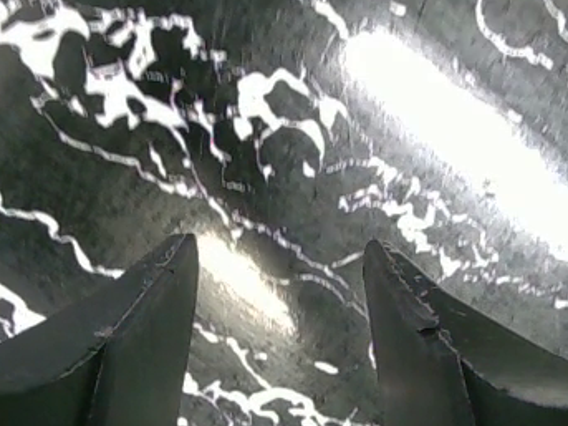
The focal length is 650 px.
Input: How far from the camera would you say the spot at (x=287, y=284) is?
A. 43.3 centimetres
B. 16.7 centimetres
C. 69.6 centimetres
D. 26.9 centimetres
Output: D
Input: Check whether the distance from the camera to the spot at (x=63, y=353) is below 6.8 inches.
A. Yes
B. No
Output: A
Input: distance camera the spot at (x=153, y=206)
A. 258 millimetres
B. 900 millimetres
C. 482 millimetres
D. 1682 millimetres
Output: A
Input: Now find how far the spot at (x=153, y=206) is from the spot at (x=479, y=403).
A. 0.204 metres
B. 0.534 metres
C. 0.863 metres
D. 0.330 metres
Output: A
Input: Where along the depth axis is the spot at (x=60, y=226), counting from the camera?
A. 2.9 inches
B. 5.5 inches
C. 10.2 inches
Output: C
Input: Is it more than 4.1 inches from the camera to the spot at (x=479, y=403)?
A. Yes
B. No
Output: B
